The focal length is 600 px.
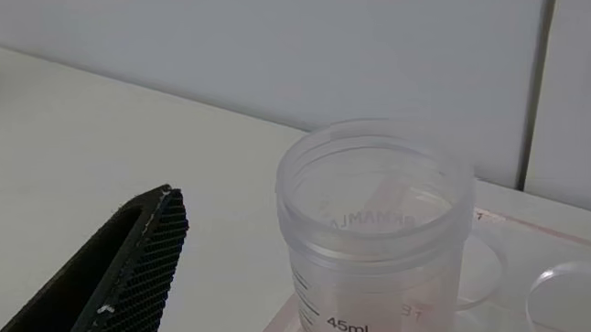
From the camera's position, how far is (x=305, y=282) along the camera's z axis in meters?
0.093

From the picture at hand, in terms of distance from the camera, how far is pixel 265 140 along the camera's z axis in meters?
0.317

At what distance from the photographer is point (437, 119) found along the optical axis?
27.2cm

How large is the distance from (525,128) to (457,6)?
0.059m

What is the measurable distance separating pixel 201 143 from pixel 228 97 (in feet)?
0.117

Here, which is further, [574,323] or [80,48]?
[80,48]

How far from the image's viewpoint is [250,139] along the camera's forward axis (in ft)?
1.045

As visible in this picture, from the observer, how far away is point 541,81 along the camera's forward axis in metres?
0.233

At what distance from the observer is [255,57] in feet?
1.032

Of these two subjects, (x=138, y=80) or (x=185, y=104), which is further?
(x=138, y=80)

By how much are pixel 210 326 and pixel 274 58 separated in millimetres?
142

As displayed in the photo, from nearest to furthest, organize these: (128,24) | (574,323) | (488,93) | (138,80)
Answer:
(574,323) → (488,93) → (128,24) → (138,80)

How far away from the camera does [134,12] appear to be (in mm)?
345

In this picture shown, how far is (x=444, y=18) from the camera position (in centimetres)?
24.2

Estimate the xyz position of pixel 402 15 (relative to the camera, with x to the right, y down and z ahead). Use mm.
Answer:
(45, -62, 252)

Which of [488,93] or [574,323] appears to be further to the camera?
[488,93]

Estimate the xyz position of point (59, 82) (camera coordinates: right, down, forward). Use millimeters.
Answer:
(-144, -50, 393)

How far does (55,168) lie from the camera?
0.320 meters

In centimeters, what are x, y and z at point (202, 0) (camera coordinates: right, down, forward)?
(-4.5, -8.1, 31.2)

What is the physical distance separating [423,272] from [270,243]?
17.1cm

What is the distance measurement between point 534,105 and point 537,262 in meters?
0.065

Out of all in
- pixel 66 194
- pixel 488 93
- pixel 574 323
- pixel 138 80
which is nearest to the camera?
pixel 574 323

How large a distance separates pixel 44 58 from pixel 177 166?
0.174 metres
